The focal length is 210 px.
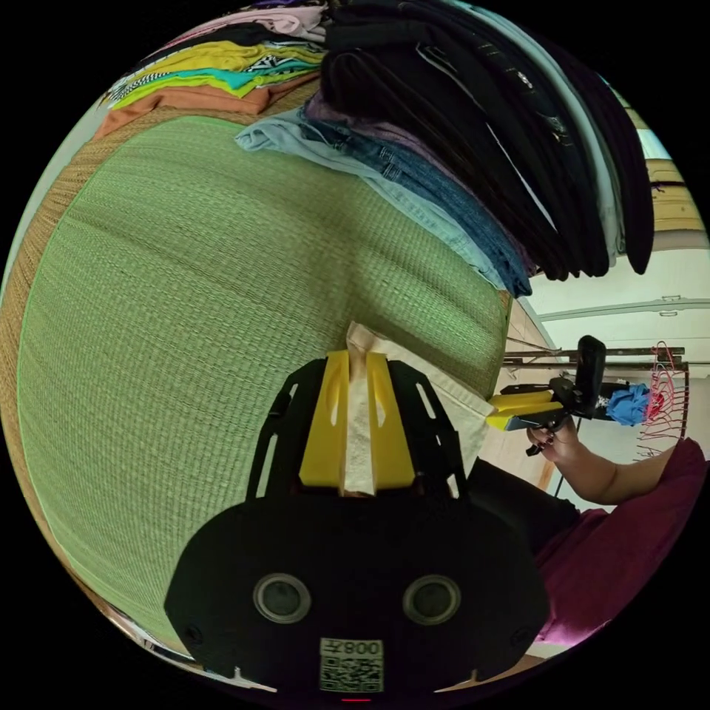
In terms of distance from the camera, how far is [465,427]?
1.155ft

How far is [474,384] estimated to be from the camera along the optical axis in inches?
14.66

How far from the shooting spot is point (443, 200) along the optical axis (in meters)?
0.24

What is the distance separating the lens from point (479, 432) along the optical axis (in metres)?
0.37

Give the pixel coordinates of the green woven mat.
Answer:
(185, 296)

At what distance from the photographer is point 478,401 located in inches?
13.67
